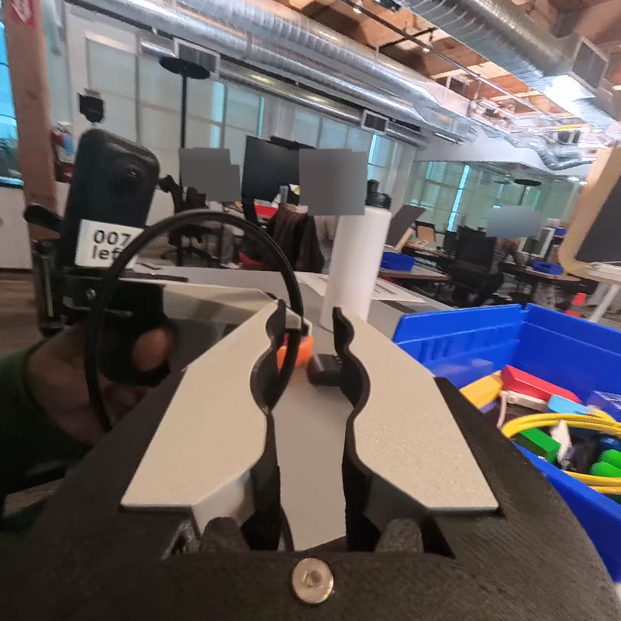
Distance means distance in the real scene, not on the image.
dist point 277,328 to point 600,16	5.76 m
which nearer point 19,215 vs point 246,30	point 19,215
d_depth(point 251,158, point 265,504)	5.07 m
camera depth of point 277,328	0.13 m
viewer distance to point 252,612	0.04 m
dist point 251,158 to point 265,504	5.56 m
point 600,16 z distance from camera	3.94 m
